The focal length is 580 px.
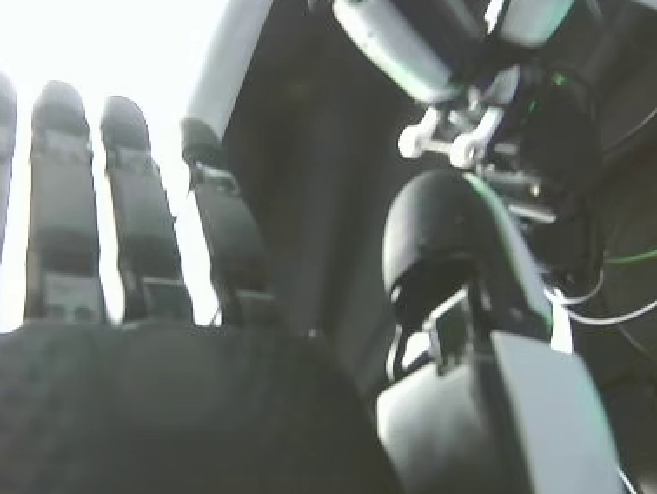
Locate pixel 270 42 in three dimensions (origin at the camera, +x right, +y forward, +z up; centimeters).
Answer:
(-9.4, 92.9, 32.6)

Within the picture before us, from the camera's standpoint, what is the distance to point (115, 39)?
655 mm

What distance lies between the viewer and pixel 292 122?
0.957 meters

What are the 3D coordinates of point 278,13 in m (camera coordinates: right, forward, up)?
(-0.078, 0.908, 0.363)

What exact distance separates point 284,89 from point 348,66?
10.9cm

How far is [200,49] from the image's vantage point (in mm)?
784

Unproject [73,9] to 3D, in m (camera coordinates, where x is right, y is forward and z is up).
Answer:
(-0.267, 0.587, 0.250)

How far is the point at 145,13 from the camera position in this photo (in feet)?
2.185

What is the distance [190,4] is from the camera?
71.9cm

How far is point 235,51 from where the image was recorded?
847 mm

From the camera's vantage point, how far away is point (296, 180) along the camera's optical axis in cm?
98.2

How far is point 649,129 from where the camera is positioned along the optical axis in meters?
0.844

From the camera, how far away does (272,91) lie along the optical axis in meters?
0.952
